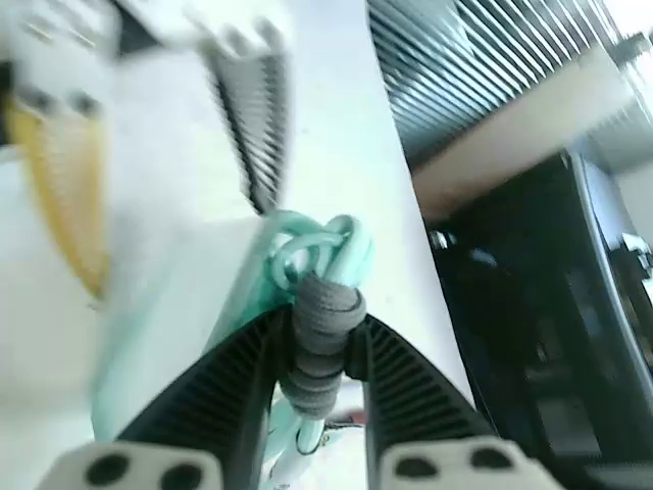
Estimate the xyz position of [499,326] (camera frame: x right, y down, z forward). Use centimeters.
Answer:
(25.7, 12.7, 72.6)

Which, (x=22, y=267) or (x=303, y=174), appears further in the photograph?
(x=303, y=174)

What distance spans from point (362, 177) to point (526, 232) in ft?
0.937

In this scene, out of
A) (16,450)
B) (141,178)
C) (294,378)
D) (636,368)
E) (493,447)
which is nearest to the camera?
(493,447)

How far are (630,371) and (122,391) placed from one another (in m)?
0.572

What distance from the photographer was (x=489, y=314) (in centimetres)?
73.9

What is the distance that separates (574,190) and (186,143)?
1.631ft

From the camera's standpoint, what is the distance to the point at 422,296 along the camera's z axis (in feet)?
1.883

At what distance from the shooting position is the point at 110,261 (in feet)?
1.074

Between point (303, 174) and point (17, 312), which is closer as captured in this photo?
point (17, 312)

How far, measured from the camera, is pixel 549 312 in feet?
2.171

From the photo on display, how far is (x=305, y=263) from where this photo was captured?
129 millimetres

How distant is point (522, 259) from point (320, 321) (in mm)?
636

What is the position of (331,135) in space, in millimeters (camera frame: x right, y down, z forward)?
(-6, -130, 542)

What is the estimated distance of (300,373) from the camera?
0.420 ft

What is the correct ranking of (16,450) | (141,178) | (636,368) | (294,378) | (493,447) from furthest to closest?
(636,368) → (141,178) → (16,450) → (294,378) → (493,447)

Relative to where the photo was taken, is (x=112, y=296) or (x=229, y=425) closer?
(x=229, y=425)

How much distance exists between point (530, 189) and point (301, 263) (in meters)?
0.624

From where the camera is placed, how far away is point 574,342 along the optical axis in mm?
634

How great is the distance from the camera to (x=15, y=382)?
0.264 metres

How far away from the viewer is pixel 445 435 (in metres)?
0.084

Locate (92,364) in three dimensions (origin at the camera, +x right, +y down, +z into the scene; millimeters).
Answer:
(-157, 77, 298)

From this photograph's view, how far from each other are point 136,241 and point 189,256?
1.60 inches
